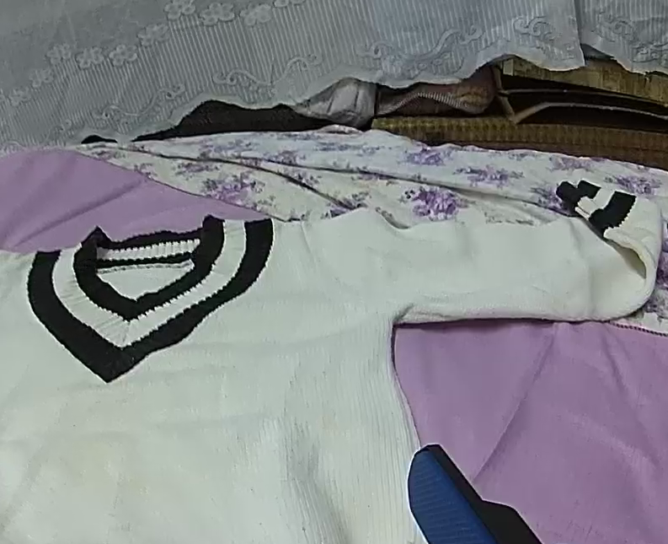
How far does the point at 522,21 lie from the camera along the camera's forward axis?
579 mm

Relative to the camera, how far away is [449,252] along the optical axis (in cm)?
41.6

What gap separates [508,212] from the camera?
45.9cm

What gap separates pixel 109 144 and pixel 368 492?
67.8 centimetres

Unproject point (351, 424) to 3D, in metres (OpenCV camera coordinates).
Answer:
(0.011, 0.077, 0.259)

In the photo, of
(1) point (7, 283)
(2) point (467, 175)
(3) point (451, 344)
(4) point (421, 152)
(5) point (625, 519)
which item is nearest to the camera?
(5) point (625, 519)

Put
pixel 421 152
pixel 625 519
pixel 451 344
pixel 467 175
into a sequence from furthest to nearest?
pixel 421 152 > pixel 467 175 > pixel 451 344 > pixel 625 519

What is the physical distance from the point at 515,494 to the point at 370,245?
9.64 inches

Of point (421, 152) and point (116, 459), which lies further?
point (421, 152)

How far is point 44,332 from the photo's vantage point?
345mm

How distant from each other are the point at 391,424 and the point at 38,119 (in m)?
0.843

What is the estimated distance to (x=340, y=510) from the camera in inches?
8.38

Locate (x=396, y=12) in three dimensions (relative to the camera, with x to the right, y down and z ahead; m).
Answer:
(0.099, -0.340, 0.629)

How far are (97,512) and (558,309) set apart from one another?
307 millimetres

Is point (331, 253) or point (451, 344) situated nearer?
point (451, 344)

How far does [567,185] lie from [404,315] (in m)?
0.218

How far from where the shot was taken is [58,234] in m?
0.499

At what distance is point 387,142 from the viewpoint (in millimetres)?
610

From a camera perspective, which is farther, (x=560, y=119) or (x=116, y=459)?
(x=560, y=119)

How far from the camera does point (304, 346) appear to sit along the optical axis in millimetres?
316

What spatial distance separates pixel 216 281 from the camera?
402 mm

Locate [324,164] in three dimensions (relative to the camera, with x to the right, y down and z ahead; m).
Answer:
(-0.007, -0.115, 0.556)

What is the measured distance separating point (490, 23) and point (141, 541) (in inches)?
26.36
